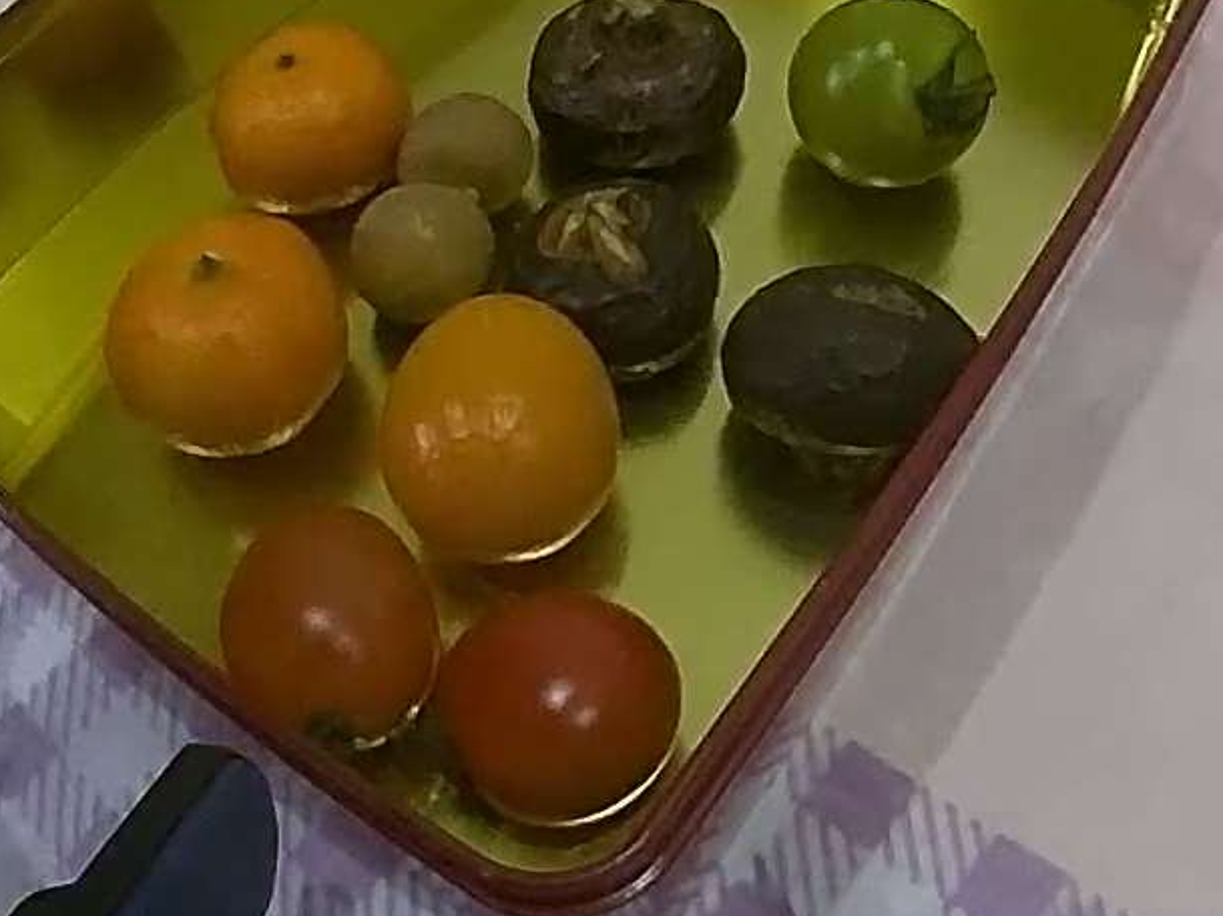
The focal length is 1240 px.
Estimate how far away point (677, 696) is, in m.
0.161
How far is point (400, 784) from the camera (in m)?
0.163
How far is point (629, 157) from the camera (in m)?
0.224
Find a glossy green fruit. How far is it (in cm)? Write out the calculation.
Position in the image: (888, 81)
Endpoints: (793, 121), (984, 58)
Apparent size = sqrt((984 - 793)^2 + (121 - 58)^2) = 201 px
True size: about 3.6 cm
Distance = focal length * true size / apparent size = 1240 * 3.6 / 201 = 22.2 cm
